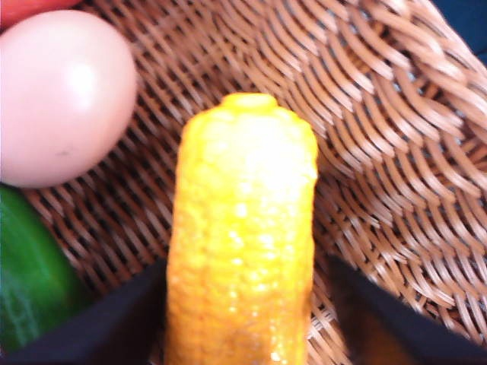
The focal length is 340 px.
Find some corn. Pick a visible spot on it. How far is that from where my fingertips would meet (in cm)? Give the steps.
Where the fingertips would meet: at (251, 265), depth: about 12.3 cm
Corn: at (240, 260), depth: about 8.8 cm
Forward = object depth - fingertip depth = 8.8 - 12.3 = -3.5 cm
Right of the fingertips: about -0.3 cm
Down from the fingertips: about -1.0 cm
Total distance = sqrt(forward^2 + right^2 + down^2) = sqrt((-3.5)^2 + (-0.3)^2 + (-1.0)^2) = 3.7 cm
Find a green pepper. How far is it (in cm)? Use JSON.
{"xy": [42, 293], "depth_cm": 11.4}
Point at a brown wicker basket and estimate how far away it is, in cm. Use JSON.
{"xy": [388, 85], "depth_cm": 10.6}
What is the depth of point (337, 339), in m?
0.144
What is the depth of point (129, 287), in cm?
9.8
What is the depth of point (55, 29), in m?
0.103
